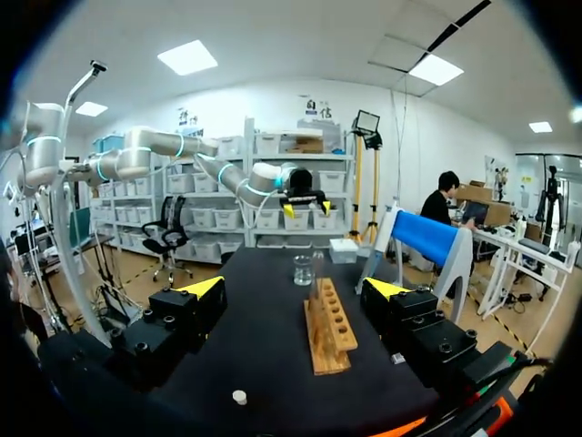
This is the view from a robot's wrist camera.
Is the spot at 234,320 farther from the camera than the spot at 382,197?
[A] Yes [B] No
[B]
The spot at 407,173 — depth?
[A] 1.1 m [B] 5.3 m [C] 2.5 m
[C]
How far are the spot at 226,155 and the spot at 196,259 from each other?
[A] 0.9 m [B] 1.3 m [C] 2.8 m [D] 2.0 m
[B]
